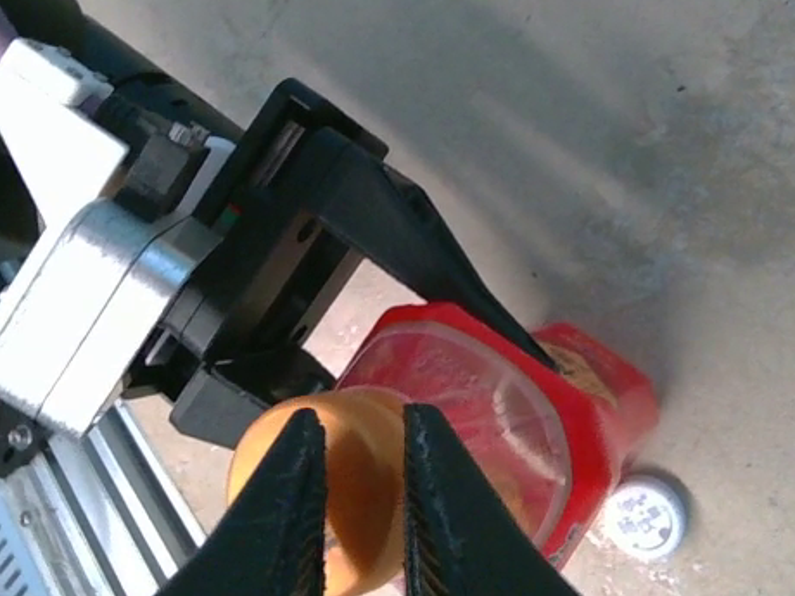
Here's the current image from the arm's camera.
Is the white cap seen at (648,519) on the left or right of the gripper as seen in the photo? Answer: right
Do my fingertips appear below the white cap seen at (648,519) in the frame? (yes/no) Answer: no
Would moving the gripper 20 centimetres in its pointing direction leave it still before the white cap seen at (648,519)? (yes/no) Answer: no
